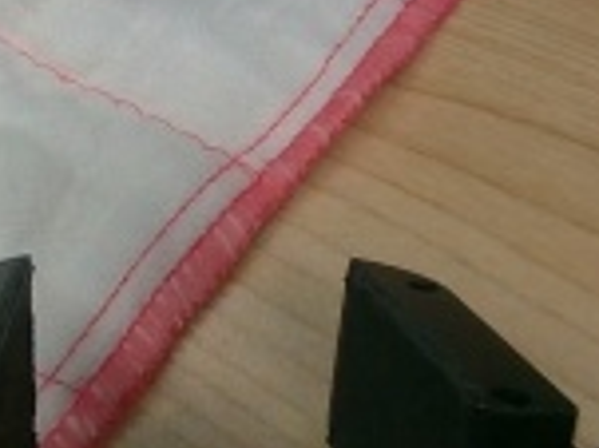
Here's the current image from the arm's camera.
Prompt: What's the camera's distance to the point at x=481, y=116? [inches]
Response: Maybe 6.1 in.

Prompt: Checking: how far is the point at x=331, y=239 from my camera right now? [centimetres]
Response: It's 13.8 cm away.

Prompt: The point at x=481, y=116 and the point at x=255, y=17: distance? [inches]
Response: It comes to 1.7 in.

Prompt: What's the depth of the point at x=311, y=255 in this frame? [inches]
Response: Estimated at 5.4 in.

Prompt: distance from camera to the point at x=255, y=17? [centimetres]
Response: Depth: 16.5 cm.

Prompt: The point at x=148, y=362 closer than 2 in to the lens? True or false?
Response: False.

